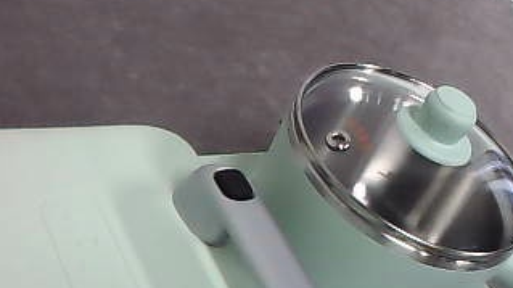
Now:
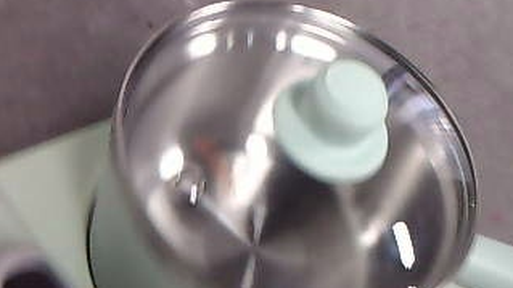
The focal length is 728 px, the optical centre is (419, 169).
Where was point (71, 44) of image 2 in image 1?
[225, 121]
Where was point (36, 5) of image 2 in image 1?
[205, 93]
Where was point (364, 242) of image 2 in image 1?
[448, 209]
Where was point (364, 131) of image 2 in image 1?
[458, 130]
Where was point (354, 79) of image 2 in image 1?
[453, 99]
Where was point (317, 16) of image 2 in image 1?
[424, 83]
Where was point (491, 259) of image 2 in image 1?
out of view
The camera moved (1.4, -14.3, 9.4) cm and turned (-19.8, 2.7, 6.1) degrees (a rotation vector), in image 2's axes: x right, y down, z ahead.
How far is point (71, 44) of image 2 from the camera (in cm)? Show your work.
Match in image 1: (225, 121)
Lens distortion: small
Without the rotation = (225, 121) rotated by (19.8, -2.7, -6.1) degrees = (151, -125)
Disparity in y = -125 - 44 = -169 px
Pixels from centre = -125 - 169 = -294 px
Depth = (focal length × move down - pixels from centre × move ahead) / disparity = (728 × (-14.3) - (-294) × 9.4) / (-169) = (-10410.4 - (-2763.6)) / (-169) = -7646.8 / (-169) = 45.2 cm
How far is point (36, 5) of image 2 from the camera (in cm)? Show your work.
Match in image 1: (205, 93)
Lens distortion: small
Without the rotation = (205, 93) rotated by (19.8, -2.7, -6.1) degrees = (121, -156)
Disparity in y = -156 - 5 = -161 px
Pixels from centre = -156 - 169 = -325 px
Depth = (focal length × move down - pixels from centre × move ahead) / disparity = (728 × (-14.3) - (-325) × 9.4) / (-161) = (-10410.4 - (-3055)) / (-161) = -7355.4 / (-161) = 45.7 cm
